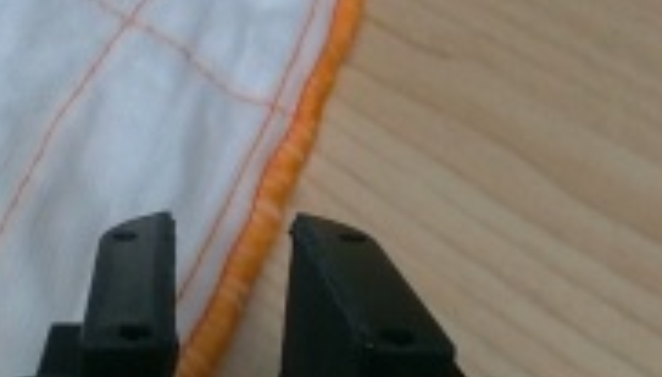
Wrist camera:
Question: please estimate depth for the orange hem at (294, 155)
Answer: 16.5 cm

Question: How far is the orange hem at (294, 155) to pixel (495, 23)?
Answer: 6.5 cm

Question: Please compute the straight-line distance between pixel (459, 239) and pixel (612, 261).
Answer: 3.0 cm

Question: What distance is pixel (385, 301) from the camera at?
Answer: 8.3 cm

